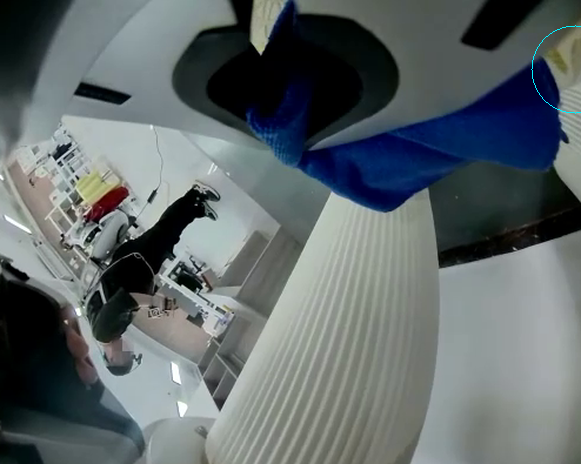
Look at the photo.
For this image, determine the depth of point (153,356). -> About 334.2 centimetres.
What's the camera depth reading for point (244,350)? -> About 105.0 centimetres.
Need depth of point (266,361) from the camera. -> About 22.2 centimetres.
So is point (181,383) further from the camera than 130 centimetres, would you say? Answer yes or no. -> Yes.
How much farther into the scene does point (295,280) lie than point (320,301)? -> About 7.0 centimetres.
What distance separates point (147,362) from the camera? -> About 300.4 centimetres.
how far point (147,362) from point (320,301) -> About 542.0 centimetres.
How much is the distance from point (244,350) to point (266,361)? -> About 107.2 centimetres.
